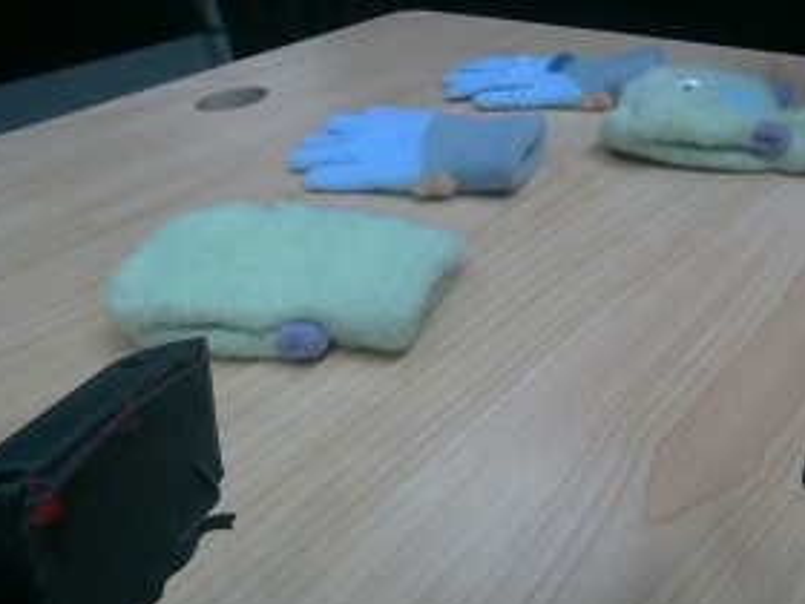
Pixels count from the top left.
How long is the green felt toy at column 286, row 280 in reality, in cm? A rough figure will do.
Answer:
11
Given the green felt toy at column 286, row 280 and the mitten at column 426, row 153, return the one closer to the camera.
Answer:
green felt toy
